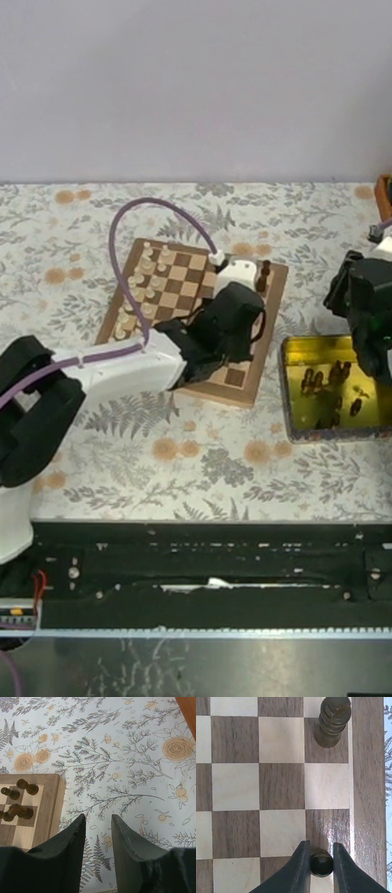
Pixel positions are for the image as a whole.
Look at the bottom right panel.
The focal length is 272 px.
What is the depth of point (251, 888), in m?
0.175
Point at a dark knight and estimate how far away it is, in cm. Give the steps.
Location: (331, 719)
Opposite edges: (319, 716), (346, 724)
Span in the image = √((346 − 319)² + (724 − 716)²) = 28 px
True span ≈ 1.5 cm
Distance = focal length × true span ÷ span in the image = 272 × 1.5 ÷ 28 = 14.6 cm
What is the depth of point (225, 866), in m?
0.173
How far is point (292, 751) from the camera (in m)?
0.180
